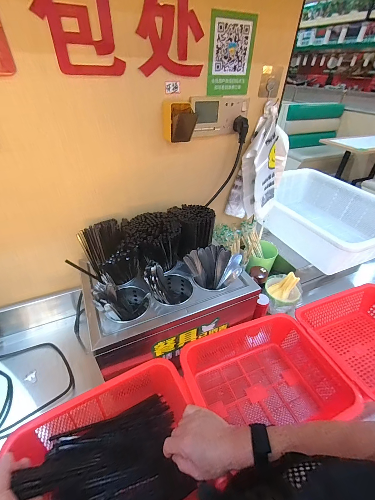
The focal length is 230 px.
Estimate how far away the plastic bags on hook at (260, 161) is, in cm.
73.4
